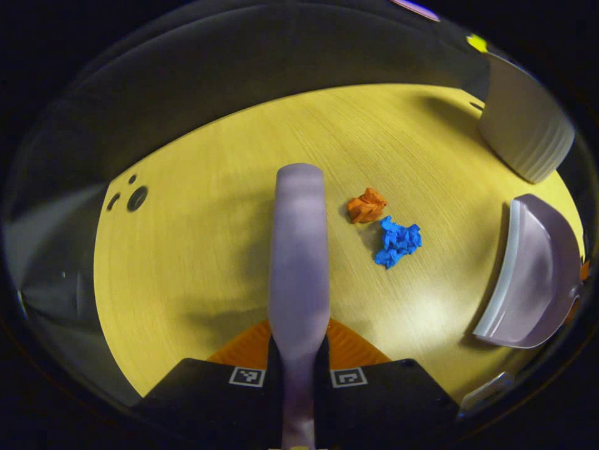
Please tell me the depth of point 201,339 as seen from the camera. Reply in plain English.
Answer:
That's 14.9 cm.
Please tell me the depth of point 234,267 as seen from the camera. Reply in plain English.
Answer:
That's 17.9 cm.
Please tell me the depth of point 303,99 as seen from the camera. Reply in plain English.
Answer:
That's 29.7 cm.
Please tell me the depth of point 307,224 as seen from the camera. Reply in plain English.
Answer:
That's 12.3 cm.
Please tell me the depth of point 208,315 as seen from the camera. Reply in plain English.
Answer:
That's 16.0 cm.
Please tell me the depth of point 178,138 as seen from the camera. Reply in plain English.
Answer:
That's 29.7 cm.
